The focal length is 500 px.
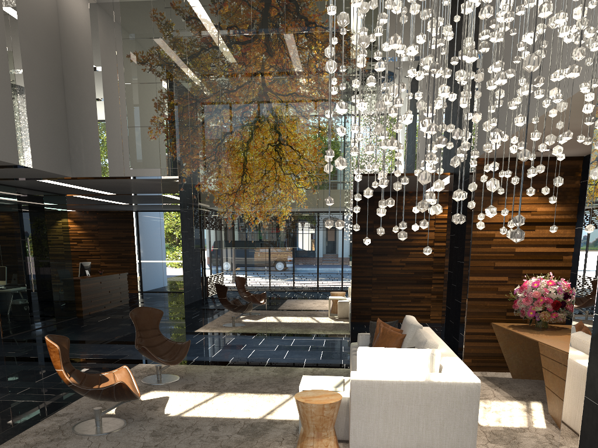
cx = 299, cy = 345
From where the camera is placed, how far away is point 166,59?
22.7ft

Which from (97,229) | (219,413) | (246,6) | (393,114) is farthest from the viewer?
(97,229)

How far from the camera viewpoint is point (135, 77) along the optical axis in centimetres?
700

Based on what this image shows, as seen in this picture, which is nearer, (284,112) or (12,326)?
(284,112)

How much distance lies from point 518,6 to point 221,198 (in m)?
5.38

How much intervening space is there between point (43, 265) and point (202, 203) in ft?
16.9

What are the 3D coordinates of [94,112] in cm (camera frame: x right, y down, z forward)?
(-327, -371, 804)

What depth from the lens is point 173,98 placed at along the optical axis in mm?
7009

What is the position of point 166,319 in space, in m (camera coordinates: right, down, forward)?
(-3.05, -0.57, 11.57)

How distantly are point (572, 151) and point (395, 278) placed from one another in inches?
207

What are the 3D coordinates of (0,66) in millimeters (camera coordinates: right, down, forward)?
(-3881, -3616, 6542)

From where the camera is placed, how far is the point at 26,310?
10.0 metres

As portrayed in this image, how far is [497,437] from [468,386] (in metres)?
0.92

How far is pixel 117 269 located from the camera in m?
17.6

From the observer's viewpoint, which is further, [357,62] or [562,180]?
[562,180]

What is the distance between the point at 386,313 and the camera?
11.1 meters

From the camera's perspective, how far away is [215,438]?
15.0 ft

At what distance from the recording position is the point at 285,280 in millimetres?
8288

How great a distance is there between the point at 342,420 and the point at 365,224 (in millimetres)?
7260

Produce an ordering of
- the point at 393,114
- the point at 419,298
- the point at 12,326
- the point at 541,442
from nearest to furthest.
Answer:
the point at 393,114, the point at 541,442, the point at 12,326, the point at 419,298

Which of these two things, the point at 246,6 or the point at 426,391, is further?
the point at 246,6

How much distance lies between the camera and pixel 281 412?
17.3 ft

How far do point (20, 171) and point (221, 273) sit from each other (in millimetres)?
3317
